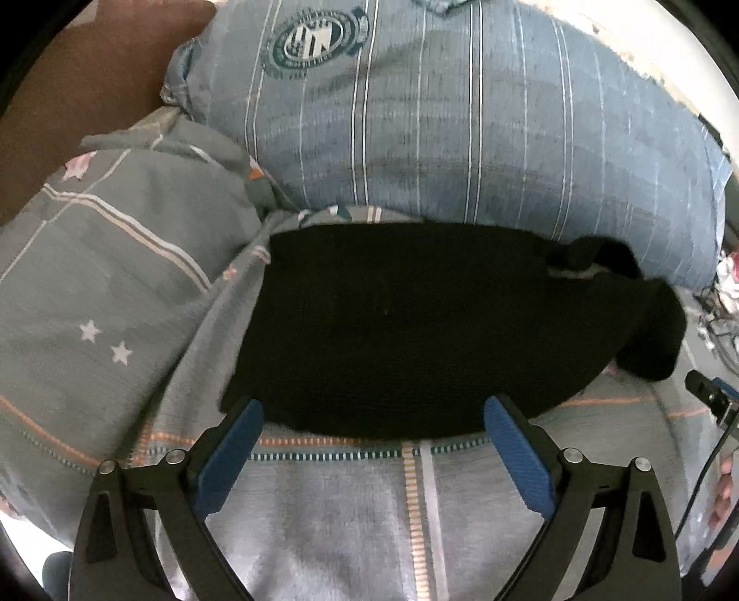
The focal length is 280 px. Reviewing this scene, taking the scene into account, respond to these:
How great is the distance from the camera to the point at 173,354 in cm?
17.8

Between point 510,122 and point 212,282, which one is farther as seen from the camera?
point 510,122

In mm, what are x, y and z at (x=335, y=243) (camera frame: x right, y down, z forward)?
(-38, -71, 278)

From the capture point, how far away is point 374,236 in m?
0.281

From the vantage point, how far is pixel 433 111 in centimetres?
30.9

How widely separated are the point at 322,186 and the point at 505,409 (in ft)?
1.201

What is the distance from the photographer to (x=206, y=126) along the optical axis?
28.3 cm

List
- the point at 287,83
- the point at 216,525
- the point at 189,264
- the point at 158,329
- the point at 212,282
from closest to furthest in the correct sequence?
the point at 216,525
the point at 158,329
the point at 189,264
the point at 212,282
the point at 287,83

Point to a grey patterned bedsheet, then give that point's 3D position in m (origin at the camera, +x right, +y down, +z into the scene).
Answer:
(351, 518), at (-0.012, 0.115, 0.130)

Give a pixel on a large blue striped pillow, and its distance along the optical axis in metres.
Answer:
[462, 120], 0.311 metres

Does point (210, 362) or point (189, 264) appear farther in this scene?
point (189, 264)

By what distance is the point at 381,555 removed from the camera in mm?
116

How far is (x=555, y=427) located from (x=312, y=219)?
1.186 feet

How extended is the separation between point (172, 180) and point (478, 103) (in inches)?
15.86

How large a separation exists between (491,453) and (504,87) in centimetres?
44.7

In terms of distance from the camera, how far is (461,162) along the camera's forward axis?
339 mm

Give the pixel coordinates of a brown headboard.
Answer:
[93,83]

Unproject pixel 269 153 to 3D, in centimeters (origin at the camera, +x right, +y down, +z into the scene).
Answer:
(-14.7, -22.9, 34.0)

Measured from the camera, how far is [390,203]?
14.86 inches

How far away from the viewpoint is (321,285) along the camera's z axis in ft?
0.798
